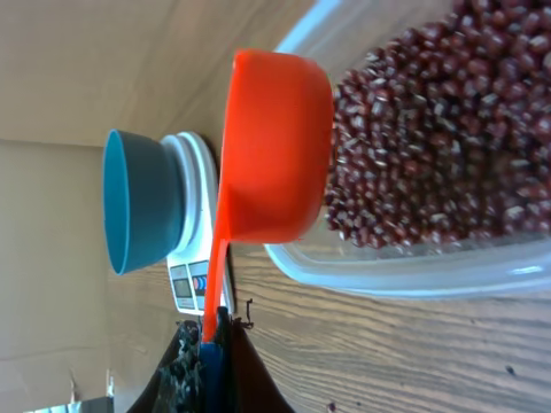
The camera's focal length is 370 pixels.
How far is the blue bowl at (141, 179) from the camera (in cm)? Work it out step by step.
Real span ≈ 13.8 cm
Edges: (142, 137), (142, 266)
Apparent span = 266 − 137 = 129 px
Distance from the camera = focal length × real span / apparent span = 370 × 13.8 / 129 = 39.6 cm
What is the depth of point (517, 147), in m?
0.132
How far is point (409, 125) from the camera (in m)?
0.165
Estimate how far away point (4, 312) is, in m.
1.055
